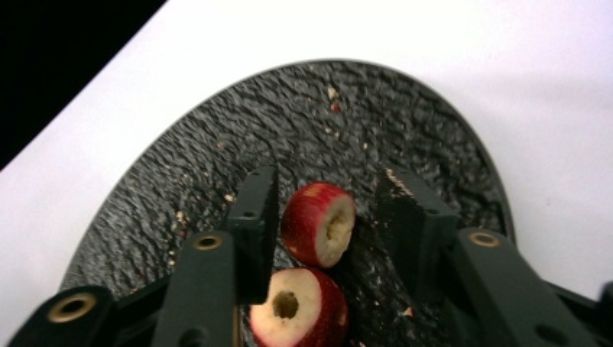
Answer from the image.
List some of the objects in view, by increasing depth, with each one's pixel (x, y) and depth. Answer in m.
red apple piece: [304, 305]; 0.095 m
red apple piece: [318, 220]; 0.105 m
black textured plate: [326, 122]; 0.156 m

